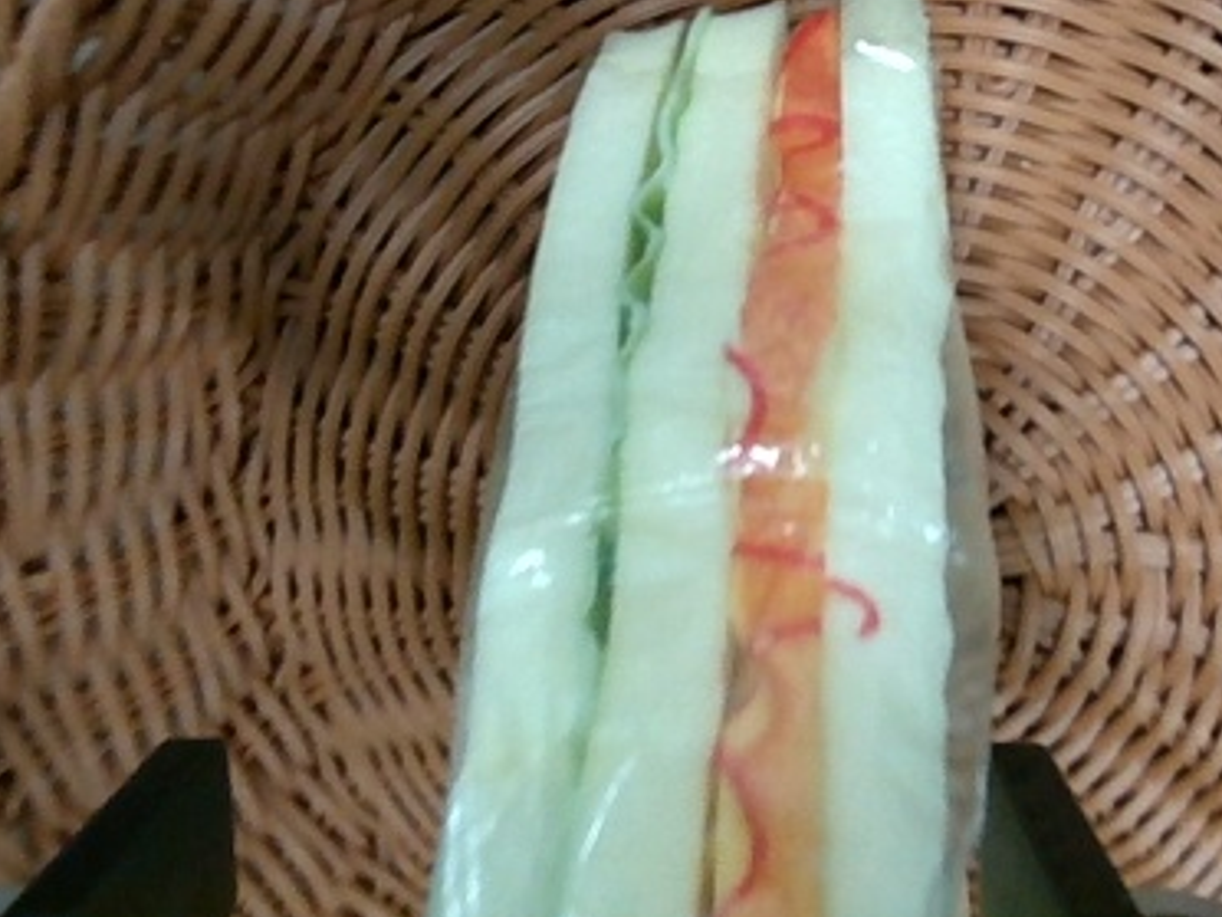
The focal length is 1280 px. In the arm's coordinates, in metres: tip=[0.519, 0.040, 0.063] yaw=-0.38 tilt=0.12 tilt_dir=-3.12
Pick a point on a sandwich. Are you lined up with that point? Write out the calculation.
Sandwich: at (724, 632)
Where the gripper would land: (617, 760)
Offset right in the picture ≈ 0.017 m
Offset up in the picture ≈ 0.030 m
Picture right, in the arm's axes = (cos(yaw), sin(yaw)) = (cos(-0.38), sin(-0.38)) = (0.929, -0.371)
Picture up, in the arm's axes = (-sin(yaw), cos(yaw)) = (0.371, 0.929)
Move = offset right × picture right + offset up × picture up = 0.017 × (0.929, -0.371) + 0.030 × (0.371, 0.929) = (0.027, 0.022) m
Target = tip + move = (0.519, 0.040) + (0.027, 0.022) = (0.546, 0.062) m
Distance to move = √(0.027² + 0.022²) = 0.035 m
Lined up (within 0.02 m)? 0.035 ≥ 0.02, so no
